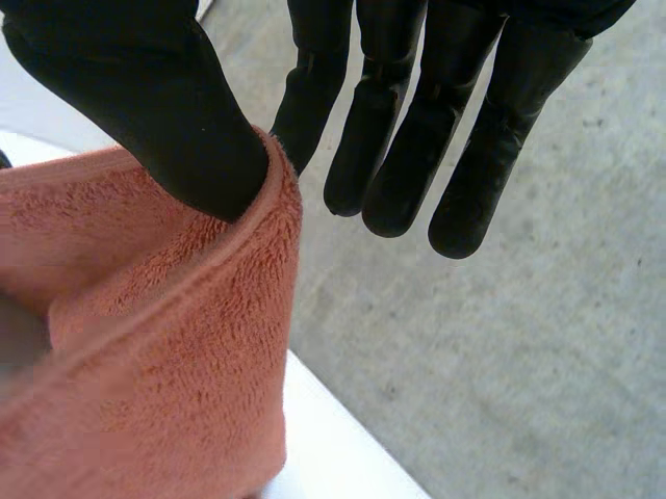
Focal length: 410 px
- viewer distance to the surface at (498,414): 59 cm
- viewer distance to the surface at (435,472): 61 cm
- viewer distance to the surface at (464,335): 62 cm
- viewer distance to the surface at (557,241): 58 cm
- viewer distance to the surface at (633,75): 56 cm
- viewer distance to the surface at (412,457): 63 cm
